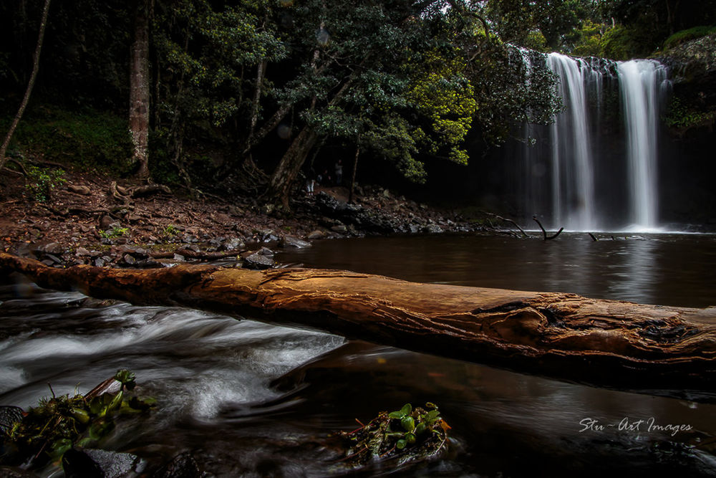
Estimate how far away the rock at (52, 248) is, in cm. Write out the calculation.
Edges: (38, 249), (63, 249)
True size ≈ 37.8 cm
Size in pixels = 63 - 38 = 25 px
Focal length ≈ 380 px
Distance from the camera = focal length × true size / size in pixels = 380 × 37.8 / 25 = 574.6 cm
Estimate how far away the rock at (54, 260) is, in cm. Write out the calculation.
Edges: (43, 259), (63, 264)
True size ≈ 28.7 cm
Size in pixels = √((63 - 43)² + (264 - 259)²) = 21 px
Distance from the camera = focal length × true size / size in pixels = 380 × 28.7 / 21 = 519.3 cm
